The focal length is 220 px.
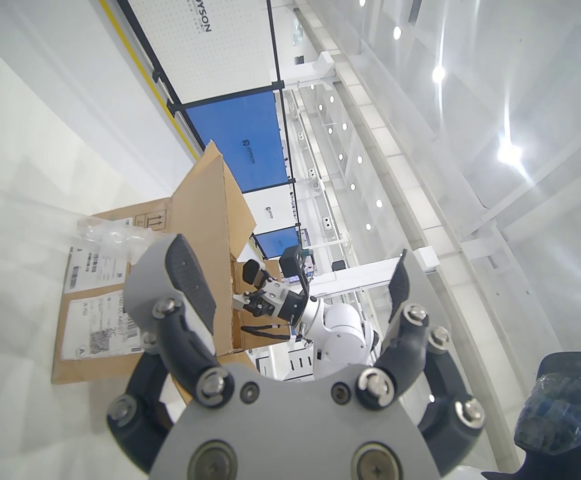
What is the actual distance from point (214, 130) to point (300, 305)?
102.49 inches

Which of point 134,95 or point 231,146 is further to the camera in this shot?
point 231,146

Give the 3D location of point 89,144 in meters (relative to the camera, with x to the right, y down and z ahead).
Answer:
(-1.109, -0.509, 1.086)

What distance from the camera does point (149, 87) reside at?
5.768 feet

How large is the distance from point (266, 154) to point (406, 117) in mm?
4542

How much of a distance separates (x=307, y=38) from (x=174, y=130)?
29.226 feet

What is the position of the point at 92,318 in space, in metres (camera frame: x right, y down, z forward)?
(-0.260, 0.101, 0.261)

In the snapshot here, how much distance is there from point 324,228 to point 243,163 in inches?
193.89

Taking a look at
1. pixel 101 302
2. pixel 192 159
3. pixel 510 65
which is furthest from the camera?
pixel 510 65

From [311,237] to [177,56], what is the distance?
5996 millimetres

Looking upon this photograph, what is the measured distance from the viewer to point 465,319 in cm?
412.3

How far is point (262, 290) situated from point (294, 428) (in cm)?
35.6

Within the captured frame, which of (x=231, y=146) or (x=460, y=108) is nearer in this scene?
(x=231, y=146)

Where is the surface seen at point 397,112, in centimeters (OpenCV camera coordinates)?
(267.6, -337.9, 564.8)

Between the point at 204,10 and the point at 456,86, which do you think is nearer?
the point at 204,10

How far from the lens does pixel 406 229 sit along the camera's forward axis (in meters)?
5.69

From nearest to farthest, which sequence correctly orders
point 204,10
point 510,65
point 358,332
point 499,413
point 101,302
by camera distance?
point 101,302 < point 358,332 < point 204,10 < point 510,65 < point 499,413

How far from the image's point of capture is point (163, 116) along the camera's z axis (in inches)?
75.33

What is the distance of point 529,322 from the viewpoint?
3.60 m

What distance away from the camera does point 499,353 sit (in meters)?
3.89

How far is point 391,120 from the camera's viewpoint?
593.4 cm

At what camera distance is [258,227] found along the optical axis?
4276mm

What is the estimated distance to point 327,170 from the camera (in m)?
8.07
